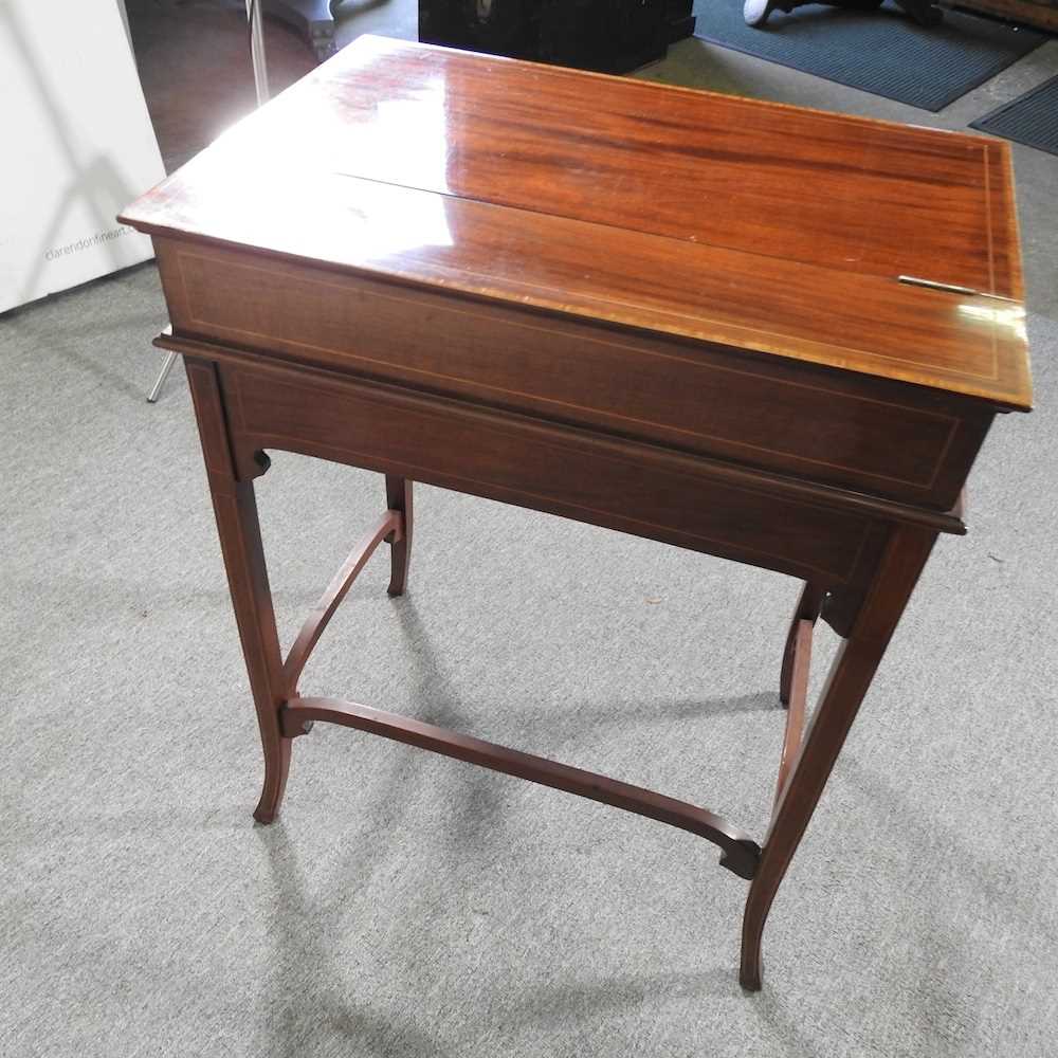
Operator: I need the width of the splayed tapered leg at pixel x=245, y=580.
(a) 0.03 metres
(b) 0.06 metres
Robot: a
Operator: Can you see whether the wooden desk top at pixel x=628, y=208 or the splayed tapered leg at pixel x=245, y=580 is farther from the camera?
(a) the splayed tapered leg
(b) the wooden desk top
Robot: a
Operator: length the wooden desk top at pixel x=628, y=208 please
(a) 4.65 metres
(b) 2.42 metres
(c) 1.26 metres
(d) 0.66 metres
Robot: d
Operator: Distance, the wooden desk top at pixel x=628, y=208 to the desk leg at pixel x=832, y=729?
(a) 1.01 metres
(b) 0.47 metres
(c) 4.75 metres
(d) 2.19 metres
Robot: b
